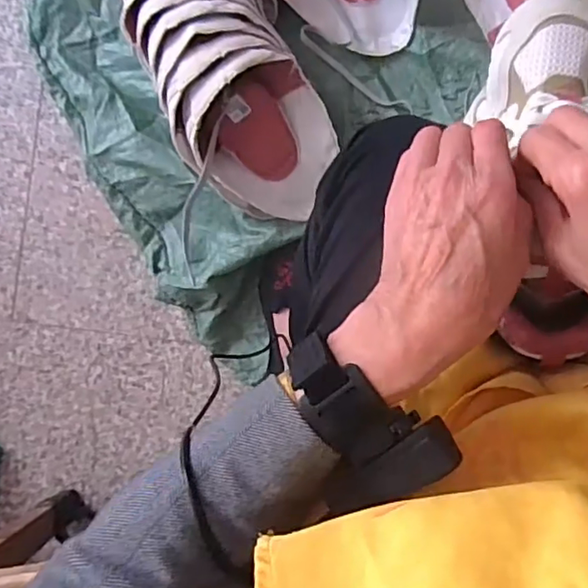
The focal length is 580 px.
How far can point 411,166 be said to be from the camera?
0.992 feet

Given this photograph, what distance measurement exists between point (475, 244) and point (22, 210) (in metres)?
0.679

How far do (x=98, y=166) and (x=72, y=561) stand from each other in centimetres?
56.9

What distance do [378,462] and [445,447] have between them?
3.4cm

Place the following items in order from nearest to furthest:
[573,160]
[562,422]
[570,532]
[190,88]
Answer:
1. [570,532]
2. [573,160]
3. [562,422]
4. [190,88]

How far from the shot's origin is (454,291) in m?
0.270

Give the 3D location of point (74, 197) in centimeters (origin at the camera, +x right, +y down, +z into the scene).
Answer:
(-26.8, -12.4, 78.1)

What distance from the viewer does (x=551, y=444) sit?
1.003 feet

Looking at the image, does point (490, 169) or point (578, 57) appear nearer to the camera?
point (490, 169)

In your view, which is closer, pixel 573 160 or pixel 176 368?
pixel 573 160

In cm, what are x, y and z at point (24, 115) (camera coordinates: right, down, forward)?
(-33.0, -22.8, 78.5)

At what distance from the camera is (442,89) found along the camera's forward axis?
68.5cm

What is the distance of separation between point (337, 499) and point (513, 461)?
0.102 m

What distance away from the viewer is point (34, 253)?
794 millimetres

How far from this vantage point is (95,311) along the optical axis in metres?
0.787

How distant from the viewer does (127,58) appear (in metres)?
0.744

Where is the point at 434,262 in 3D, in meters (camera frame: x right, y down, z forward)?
(0.070, -0.016, 0.275)

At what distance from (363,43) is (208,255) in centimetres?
32.4

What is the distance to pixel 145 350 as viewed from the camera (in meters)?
0.781

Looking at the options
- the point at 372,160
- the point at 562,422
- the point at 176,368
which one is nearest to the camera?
the point at 562,422

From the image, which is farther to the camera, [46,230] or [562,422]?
[46,230]

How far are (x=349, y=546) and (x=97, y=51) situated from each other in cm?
70.2

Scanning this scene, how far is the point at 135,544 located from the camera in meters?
0.267
